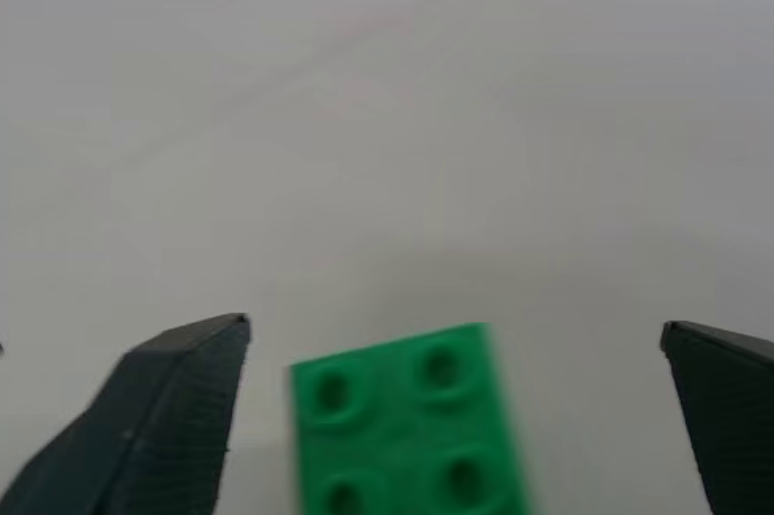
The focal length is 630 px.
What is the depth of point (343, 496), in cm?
9.2
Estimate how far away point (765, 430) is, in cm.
7.3
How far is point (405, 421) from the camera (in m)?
0.10
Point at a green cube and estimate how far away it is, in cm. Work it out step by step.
Location: (413, 451)
Edges: (297, 482), (513, 432)
Size in the image = √((513 − 297)² + (482 − 432)²) = 222 px
True size ≈ 3.3 cm
Depth = focal length × true size / size in the image = 630 × 3.3 / 222 = 9.4 cm
